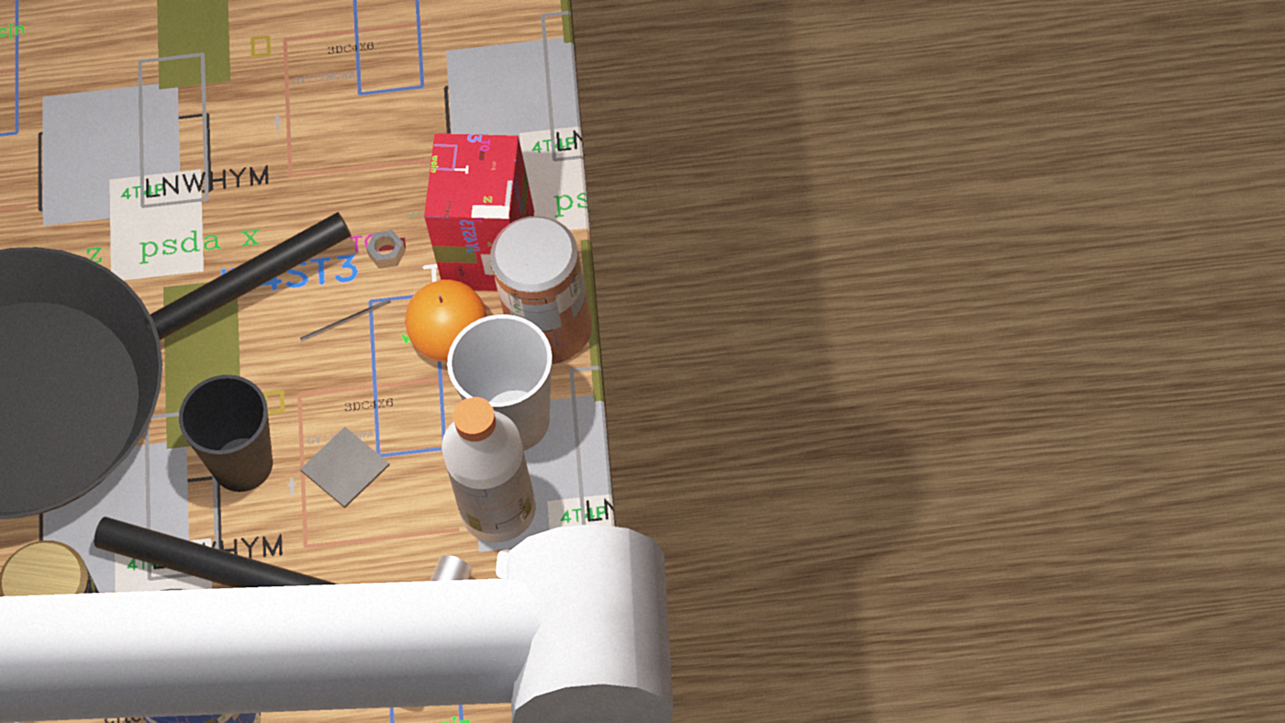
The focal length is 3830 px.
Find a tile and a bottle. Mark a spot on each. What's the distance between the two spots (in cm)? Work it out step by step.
Tile: at (344, 467), depth ≈ 294.3 cm
Bottle: at (488, 472), depth ≈ 281.0 cm
Difference across the image ≈ 11.6 cm
Depth difference = 294.3 - 281.0 = 13.3 cm
Distance = √(difference across the image² + depth difference²) = √(11.6² + 13.3²) = 17.6 cm
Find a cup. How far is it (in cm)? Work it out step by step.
Location: (229, 430)
Edges: (219, 375), (231, 490)
Apparent span = √((231 - 219)² + (490 - 375)²) = 116 px
Actual span ≈ 9.1 cm
Distance from the camera = focal length × actual span / apparent span = 3830 × 9.1 / 116 = 300.5 cm
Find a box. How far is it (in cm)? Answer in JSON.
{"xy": [474, 202], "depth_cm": 291.8}
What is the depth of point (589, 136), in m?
3.918
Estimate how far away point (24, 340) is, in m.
3.022
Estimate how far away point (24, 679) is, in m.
2.414
